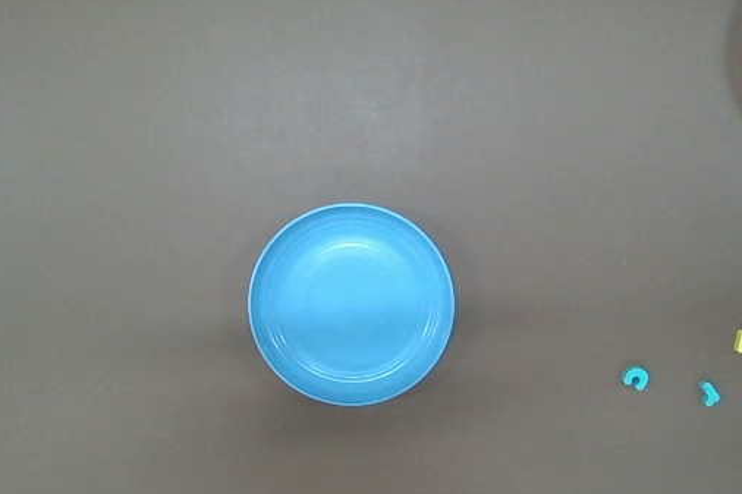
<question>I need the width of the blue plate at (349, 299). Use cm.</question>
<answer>~20 centimeters</answer>
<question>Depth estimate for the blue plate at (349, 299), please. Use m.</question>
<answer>~0.56 meters</answer>
